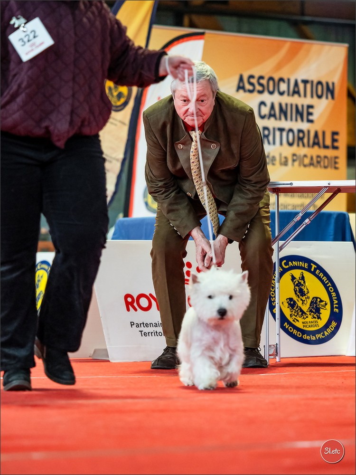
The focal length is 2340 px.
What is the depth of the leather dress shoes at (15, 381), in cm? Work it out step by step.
Opposite edges: (2, 380), (30, 380)
Real span: about 8.8 cm
Span in pixels = 30 - 2 = 28 px
Depth = focal length * real span / span in pixels = 2340 * 8.8 / 28 = 735.4 cm
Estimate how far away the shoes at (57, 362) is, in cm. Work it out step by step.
Opposite edges: (38, 339), (62, 385)
Real span: about 16.4 cm
Span in pixels = sqrt((62 - 38)^2 + (385 - 339)^2) = 52 px
Depth = focal length * real span / span in pixels = 2340 * 16.4 / 52 = 738.0 cm
